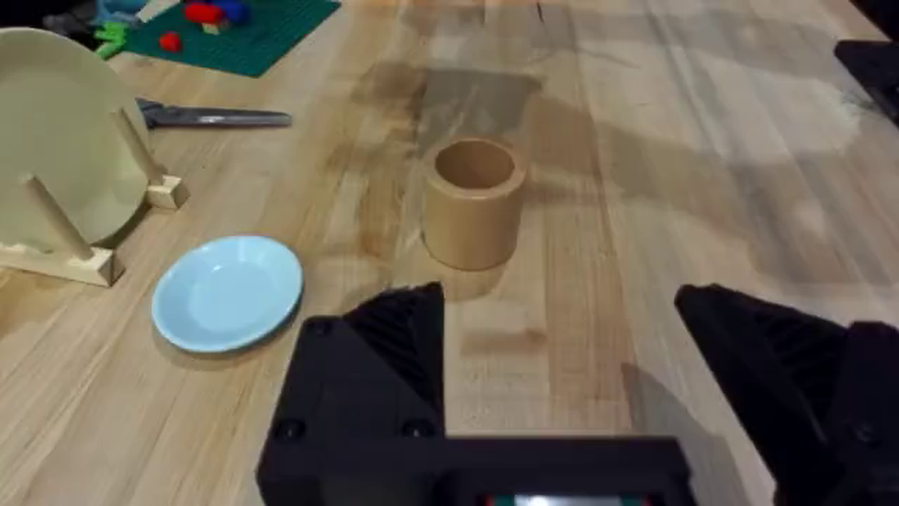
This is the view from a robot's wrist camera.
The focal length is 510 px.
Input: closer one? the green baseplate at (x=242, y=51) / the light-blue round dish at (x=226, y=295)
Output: Going with the light-blue round dish.
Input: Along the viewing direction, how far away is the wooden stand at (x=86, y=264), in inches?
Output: I'd estimate 11.1 inches.
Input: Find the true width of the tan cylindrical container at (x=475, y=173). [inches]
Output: That'd be about 2.0 inches.
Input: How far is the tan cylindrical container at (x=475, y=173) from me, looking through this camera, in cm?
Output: I'd estimate 30.6 centimeters.
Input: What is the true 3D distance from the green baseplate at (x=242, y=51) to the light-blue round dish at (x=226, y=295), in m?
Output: It comes to 0.289 meters.
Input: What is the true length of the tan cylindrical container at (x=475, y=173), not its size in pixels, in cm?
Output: 7.6 centimeters or so.
